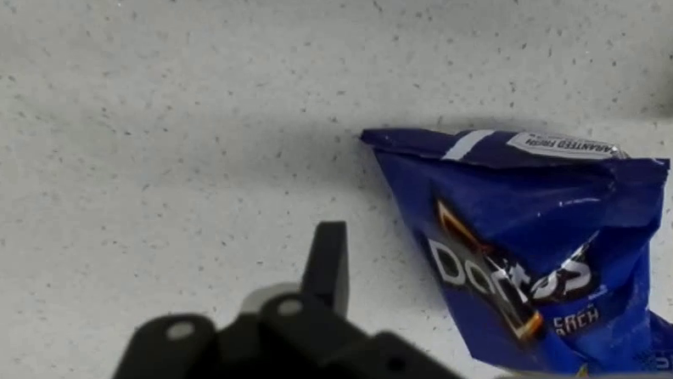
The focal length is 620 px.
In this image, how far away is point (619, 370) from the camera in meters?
0.250

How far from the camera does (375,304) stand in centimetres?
31.6

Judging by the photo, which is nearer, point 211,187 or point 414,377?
point 414,377

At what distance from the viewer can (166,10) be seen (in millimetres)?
240

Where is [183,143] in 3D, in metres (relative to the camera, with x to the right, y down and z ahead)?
(-0.065, -0.020, 0.273)

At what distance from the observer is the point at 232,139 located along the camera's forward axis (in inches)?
10.62

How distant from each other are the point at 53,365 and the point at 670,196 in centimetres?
33.0

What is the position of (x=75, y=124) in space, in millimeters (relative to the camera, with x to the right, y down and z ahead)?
(-109, -28, 274)

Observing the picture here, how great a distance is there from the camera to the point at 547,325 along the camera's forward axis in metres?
0.241

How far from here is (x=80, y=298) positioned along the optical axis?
0.331 meters

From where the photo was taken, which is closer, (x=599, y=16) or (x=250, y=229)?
(x=599, y=16)

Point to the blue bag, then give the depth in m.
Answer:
(528, 240), 0.223 m

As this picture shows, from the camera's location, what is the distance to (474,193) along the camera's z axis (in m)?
0.225

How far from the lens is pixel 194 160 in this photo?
27.8 cm

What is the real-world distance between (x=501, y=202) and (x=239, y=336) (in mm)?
130

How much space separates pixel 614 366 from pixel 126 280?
0.232 meters

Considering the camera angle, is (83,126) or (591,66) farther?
(83,126)

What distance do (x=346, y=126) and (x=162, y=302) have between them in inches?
5.58
